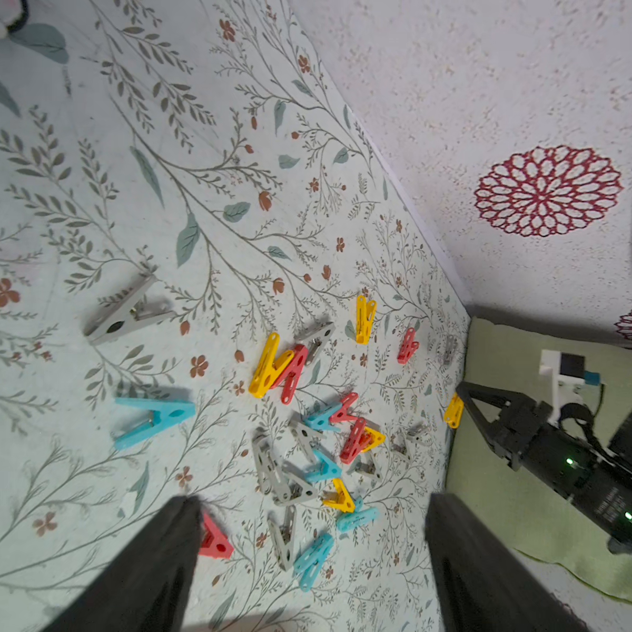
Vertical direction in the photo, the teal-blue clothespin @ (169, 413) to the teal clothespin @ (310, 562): down.
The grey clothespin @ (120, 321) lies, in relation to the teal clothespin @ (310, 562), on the left side of it in the image.
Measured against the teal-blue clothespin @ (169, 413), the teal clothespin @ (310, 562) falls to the right in the image.
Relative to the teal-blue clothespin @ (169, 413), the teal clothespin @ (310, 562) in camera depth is farther.
